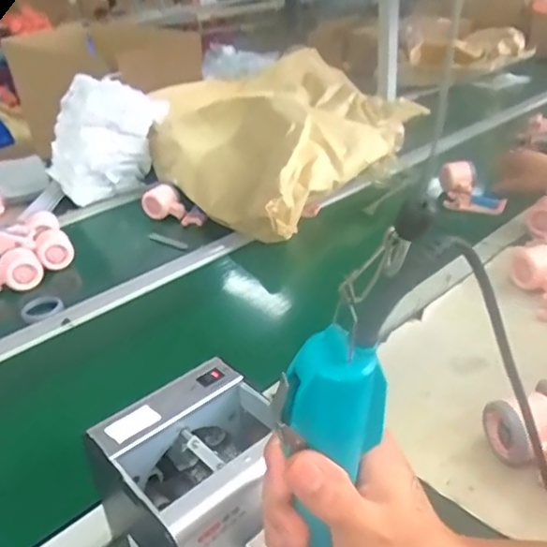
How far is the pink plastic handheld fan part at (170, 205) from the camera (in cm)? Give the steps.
Edge pixels: (153, 186), (201, 226)
Actual size ~ 12.0 cm
Size in pixels = sqrt((201 - 153)**2 + (226 - 186)**2) = 62 px
Focal length ~ 560 px
Depth = focal length * actual size / size in pixels = 560 * 12.0 / 62 = 108.4 cm
